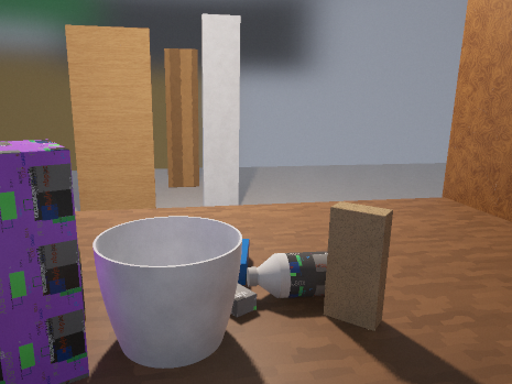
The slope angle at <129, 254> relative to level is 83 deg.
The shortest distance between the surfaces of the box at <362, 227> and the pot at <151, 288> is 5 inches.
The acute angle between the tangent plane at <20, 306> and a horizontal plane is 90 deg.
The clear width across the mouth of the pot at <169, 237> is 7 inches.
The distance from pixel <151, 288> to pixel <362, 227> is 11 inches.
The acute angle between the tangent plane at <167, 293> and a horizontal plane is 85 deg.
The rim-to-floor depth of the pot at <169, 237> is 5 inches.
